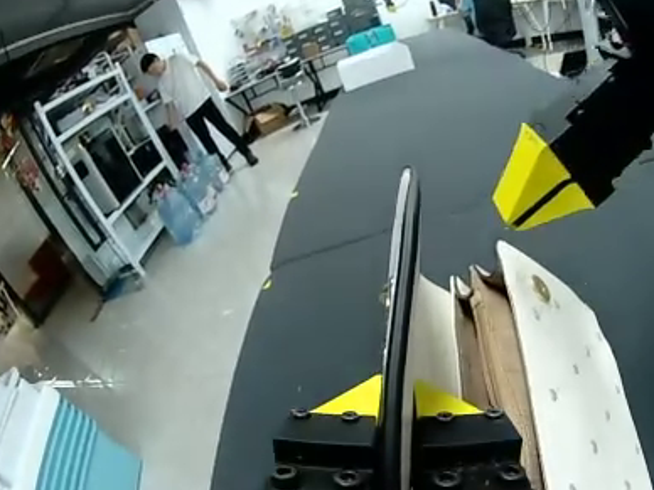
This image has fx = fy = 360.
Prompt: is pixel column 629, row 302 further away than 23in from cam
Response: No.

Prompt: Is it the case that pixel column 572, row 29 lies farther from the camera than pixel column 611, row 182?
Response: Yes.

Prompt: Find the distance between pixel column 540, row 140 and the camera. Give it in inches. Use a full sentence.
Response: Seen from the camera, pixel column 540, row 140 lies at a depth of 4.8in.

